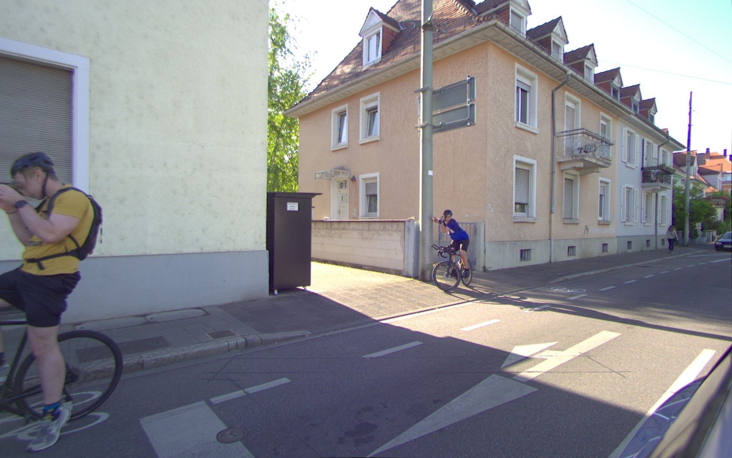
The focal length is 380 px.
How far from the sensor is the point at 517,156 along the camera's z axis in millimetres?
13300

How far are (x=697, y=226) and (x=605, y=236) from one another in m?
25.3

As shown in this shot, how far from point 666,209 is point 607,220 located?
13.1 metres

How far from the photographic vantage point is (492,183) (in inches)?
483

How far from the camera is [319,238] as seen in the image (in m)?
13.3

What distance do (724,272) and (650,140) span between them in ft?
49.5

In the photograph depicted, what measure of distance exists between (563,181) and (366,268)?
9909mm

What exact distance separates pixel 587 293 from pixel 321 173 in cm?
1201

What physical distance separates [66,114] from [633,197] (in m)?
26.5

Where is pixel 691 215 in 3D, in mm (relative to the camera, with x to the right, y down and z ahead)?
(26888, -700, 30804)

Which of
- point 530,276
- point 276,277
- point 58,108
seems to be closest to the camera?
point 58,108

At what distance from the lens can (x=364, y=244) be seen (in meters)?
11.4

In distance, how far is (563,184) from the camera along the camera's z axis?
1581cm

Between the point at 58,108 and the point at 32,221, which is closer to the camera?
the point at 32,221

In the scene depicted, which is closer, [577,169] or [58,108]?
[58,108]

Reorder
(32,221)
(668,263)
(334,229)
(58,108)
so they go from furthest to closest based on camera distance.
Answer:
(668,263), (334,229), (58,108), (32,221)

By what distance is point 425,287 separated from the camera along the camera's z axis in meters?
8.68

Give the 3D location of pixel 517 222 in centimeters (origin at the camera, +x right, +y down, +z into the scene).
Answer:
(550, -8, 1333)

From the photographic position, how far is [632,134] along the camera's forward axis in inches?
876

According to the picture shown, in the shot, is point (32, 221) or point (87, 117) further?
point (87, 117)

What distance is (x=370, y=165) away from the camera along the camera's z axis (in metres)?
16.4

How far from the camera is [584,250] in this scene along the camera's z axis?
17.2 m

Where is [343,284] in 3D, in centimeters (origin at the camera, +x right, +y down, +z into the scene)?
(-40, 130, 857)
